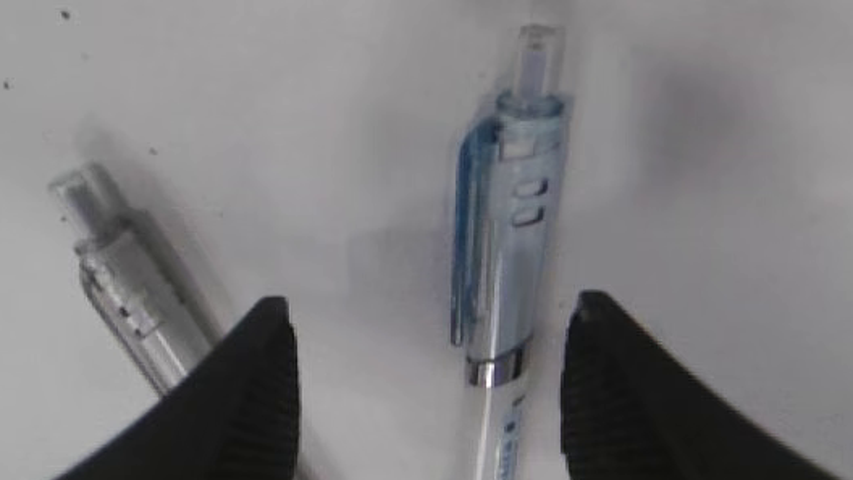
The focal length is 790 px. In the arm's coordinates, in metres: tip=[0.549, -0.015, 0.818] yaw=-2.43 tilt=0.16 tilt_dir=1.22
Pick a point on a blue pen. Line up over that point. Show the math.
Blue pen: pixel (496, 327)
Going straight down, the gripper lands at: (440, 240)
Gap right in the image ~ 0.011 m
Gap up in the image ~ -0.012 m
Image right, in the arm's axes = (cos(yaw), sin(yaw)) = (cos(-2.43), sin(-2.43)) = (-0.757, -0.653)
Image up, in the arm's axes = (-sin(yaw), cos(yaw)) = (0.653, -0.757)
Move = gap right * image right + gap up * image up = 0.011 * (-0.757, -0.653) + (-0.012) * (0.653, -0.757) = (-0.016, 0.002) m
Goal = tip + move = (0.549, -0.015) + (-0.016, 0.002) = (0.533, -0.013) m
Distance to move = sqrt((-0.016)**2 + 0.002**2) = 0.016 m
Lined up already (within 0.02 m)? 0.016 < 0.02, so yes
